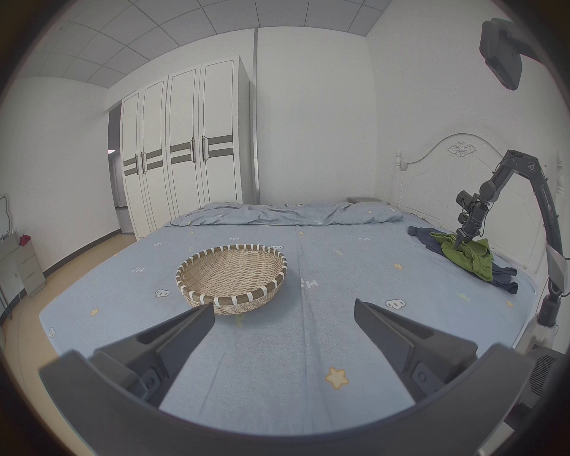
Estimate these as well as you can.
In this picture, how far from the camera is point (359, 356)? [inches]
7.9

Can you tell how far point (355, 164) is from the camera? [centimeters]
177.4

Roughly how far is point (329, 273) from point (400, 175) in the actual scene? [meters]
1.426

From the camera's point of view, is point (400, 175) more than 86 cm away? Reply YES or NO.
YES.

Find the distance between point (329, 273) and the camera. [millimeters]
444

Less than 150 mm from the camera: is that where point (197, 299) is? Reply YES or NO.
NO.

